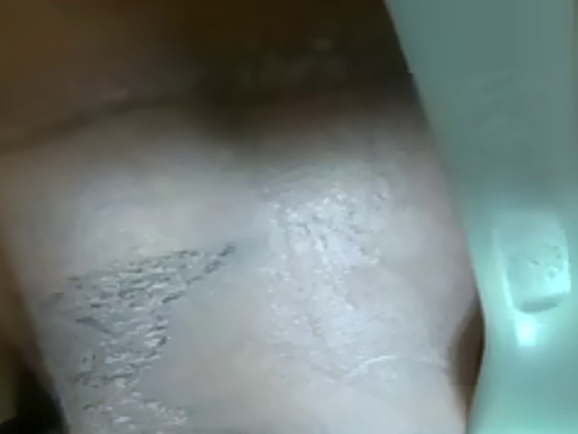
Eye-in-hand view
Looking at this photo, what's the depth of the point at (452, 323)?
1: 9.1cm
2: 4.5cm
3: 2.3cm
Answer: 1: 9.1cm
What's the length of the vector from the point at (20, 174) to the point at (386, 220)?
1: 7.6cm
2: 3.6cm
3: 0.8cm
4: 1.7cm
Answer: 2: 3.6cm
Give me the range from the camera to the point at (496, 52).
1: 2.2cm
2: 6.7cm
3: 3.8cm
Answer: 2: 6.7cm
What is the distance between the camera and the point at (386, 220)?
1: 4.5cm
2: 8.2cm
3: 15.2cm
Answer: 2: 8.2cm
what depth is the point at (89, 145) at
1: 15.6cm
2: 7.7cm
Answer: 2: 7.7cm
Tell me the distance from the viewpoint to the point at (279, 301).
1: 4.0cm
2: 8.9cm
3: 1.8cm
Answer: 2: 8.9cm
Depth of the point at (20, 174) from the viewer?
1: 4.7cm
2: 7.9cm
3: 22.3cm
4: 13.3cm
Answer: 2: 7.9cm
Compute the depth of the point at (125, 157) in camera coordinates.
1: 7.8cm
2: 14.7cm
Answer: 1: 7.8cm
